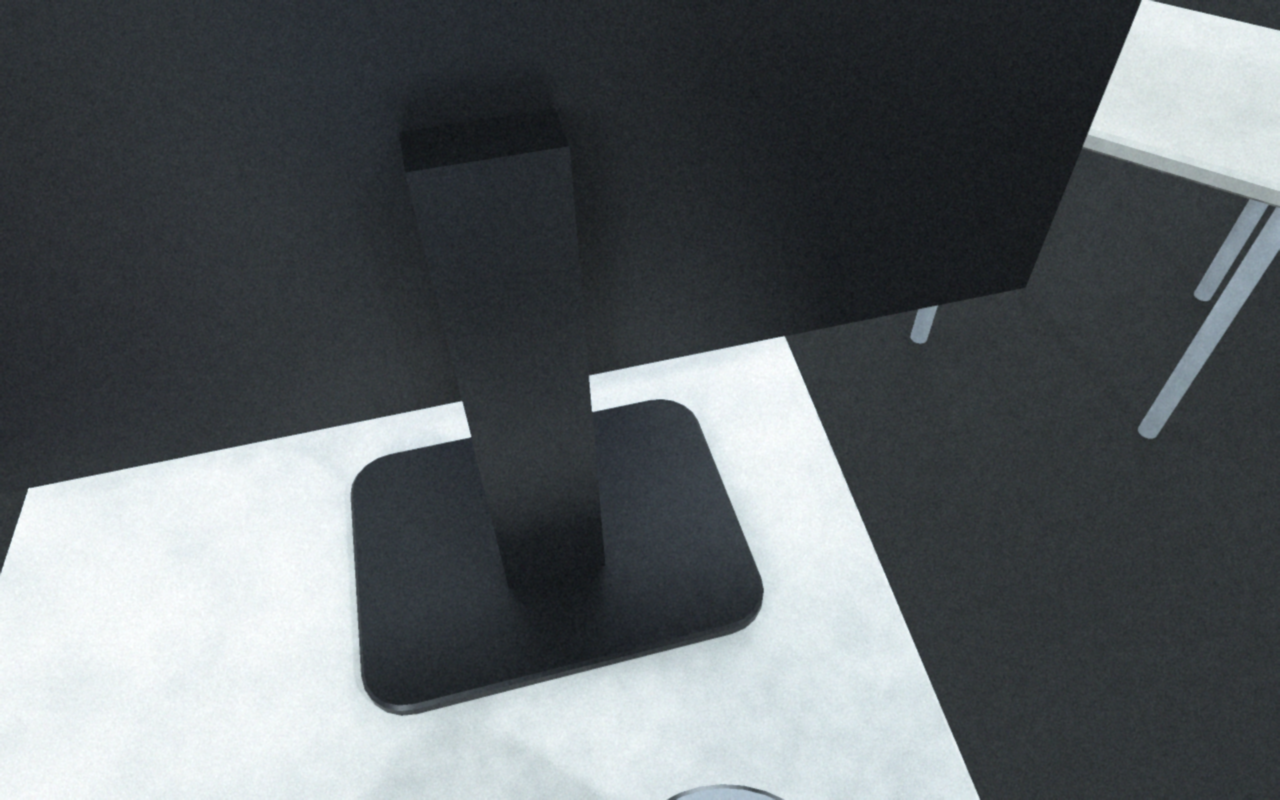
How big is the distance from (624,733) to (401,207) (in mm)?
279

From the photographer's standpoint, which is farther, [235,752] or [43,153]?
[235,752]

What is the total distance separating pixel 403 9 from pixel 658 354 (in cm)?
19.6

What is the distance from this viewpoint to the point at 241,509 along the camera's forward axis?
546mm

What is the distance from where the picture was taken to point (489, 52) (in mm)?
299

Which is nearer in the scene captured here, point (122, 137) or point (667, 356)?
point (122, 137)

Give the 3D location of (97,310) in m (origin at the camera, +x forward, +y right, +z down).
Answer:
(0.332, -0.201, -0.033)

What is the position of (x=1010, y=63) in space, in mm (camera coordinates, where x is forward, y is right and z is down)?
(357, 147, -134)

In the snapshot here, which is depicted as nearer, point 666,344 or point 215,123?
point 215,123

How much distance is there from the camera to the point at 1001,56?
1.158 feet

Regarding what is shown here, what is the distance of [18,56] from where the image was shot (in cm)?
26.3

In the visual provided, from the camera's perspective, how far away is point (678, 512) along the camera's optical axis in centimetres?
52.7

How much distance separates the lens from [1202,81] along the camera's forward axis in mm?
1220

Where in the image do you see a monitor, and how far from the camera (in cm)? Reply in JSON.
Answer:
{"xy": [309, 301], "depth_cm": 35.3}

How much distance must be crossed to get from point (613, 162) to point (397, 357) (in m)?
0.127

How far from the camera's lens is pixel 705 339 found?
428 millimetres

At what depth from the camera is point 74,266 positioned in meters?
0.317

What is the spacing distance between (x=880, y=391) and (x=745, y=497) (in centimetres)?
98.5
